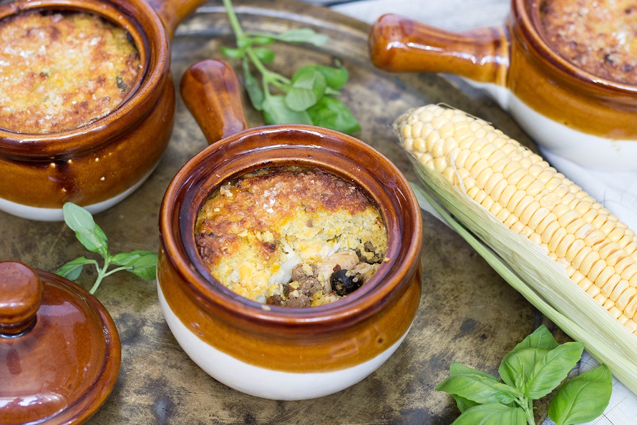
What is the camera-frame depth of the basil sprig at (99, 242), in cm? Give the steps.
Opposite edges: (64, 220), (155, 276)
Actual size parallel to the image plane ≈ 5.1 cm
Apparent size = √((155 − 64)² + (276 − 220)²) = 107 px
Focal length ≈ 1590 px
Depth = focal length × actual size / apparent size = 1590 × 5.1 / 107 = 75.8 cm
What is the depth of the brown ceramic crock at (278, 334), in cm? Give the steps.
Opposite edges: (225, 62), (227, 386)
Actual size parallel to the image plane ≈ 14.6 cm
Apparent size = √((227 − 225)² + (386 − 62)²) = 324 px
Depth = focal length × actual size / apparent size = 1590 × 14.6 / 324 = 71.6 cm
